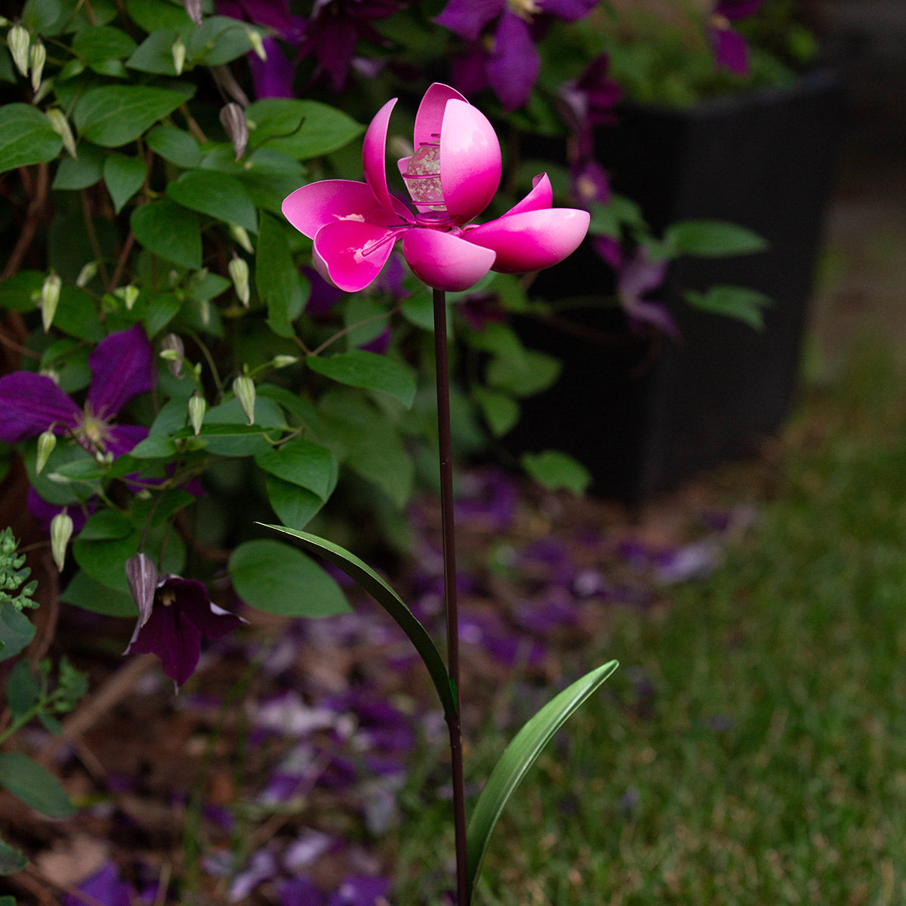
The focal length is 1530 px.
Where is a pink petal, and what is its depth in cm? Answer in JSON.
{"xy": [531, 238], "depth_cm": 72.7}
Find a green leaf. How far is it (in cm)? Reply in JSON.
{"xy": [521, 764], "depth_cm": 82.2}
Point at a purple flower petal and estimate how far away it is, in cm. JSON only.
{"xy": [118, 371], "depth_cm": 90.7}
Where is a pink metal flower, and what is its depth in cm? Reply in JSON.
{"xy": [438, 204], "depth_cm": 77.7}
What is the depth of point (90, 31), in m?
0.881
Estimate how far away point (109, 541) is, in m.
0.895
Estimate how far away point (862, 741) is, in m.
1.324
